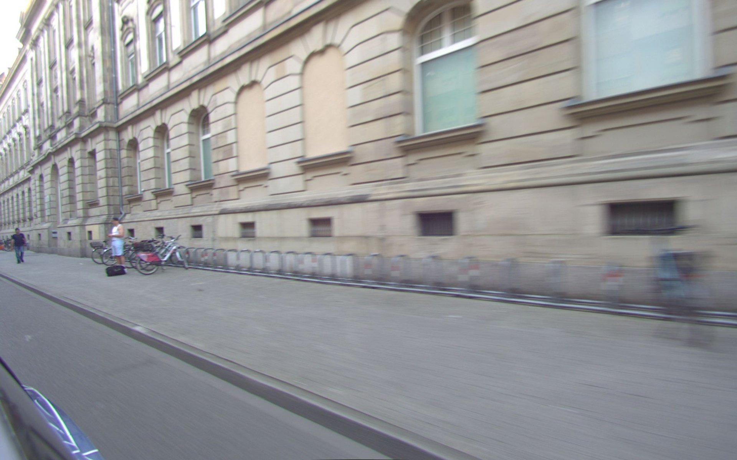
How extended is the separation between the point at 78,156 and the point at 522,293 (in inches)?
970

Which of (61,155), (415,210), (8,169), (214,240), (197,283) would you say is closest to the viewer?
(415,210)

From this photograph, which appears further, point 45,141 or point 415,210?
point 45,141

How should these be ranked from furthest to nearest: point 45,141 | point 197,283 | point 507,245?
point 45,141 > point 197,283 > point 507,245

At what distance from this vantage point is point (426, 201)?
25.3ft

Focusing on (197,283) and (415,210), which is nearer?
(415,210)

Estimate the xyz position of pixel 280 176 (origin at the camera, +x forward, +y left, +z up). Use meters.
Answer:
(11.23, 2.43, 1.48)

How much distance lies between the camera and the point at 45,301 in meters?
8.98

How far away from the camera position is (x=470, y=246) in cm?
709

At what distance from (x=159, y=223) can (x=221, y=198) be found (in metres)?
4.71

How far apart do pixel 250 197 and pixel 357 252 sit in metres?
5.18

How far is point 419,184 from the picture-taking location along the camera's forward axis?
7990mm

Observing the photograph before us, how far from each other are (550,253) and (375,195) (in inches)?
151

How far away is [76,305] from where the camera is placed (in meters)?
7.71

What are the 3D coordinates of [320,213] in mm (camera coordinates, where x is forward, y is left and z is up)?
(9742, 1078, 376)

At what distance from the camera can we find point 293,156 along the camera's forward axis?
35.2 ft

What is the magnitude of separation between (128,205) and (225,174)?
942cm

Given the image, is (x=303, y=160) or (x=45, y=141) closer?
(x=303, y=160)

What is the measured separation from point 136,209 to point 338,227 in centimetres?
1416

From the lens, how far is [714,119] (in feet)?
16.9

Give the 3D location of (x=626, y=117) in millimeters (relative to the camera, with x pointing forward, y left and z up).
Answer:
(5780, -3982, 1637)

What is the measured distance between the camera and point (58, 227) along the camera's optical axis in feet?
79.9

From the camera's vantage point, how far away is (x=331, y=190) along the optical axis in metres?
9.79
